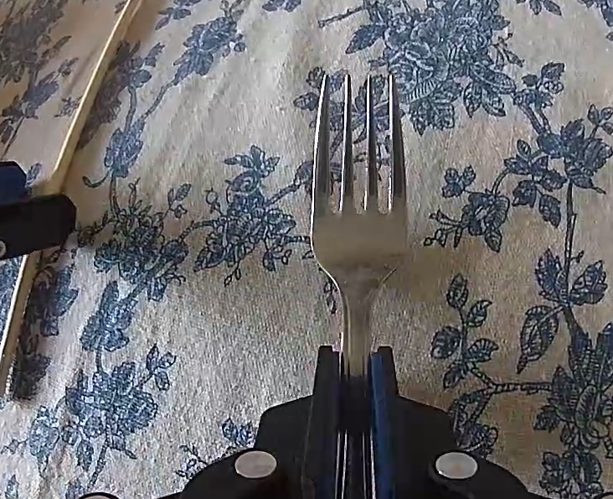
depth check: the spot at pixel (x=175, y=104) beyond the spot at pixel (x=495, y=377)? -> Yes
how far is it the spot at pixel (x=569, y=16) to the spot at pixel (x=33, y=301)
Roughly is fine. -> Straight line: 231 millimeters.
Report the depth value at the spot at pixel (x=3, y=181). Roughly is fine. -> The spot at pixel (x=3, y=181) sits about 176 millimeters away.
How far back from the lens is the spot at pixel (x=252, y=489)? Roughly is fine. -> The spot at pixel (x=252, y=489) sits about 74 millimeters away.
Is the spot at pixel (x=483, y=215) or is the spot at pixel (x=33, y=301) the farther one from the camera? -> That would be the spot at pixel (x=33, y=301).
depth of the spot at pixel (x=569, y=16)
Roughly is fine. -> It's roughly 170 millimeters from the lens.
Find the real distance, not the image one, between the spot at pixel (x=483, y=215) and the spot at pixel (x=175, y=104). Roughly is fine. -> ~121 millimeters
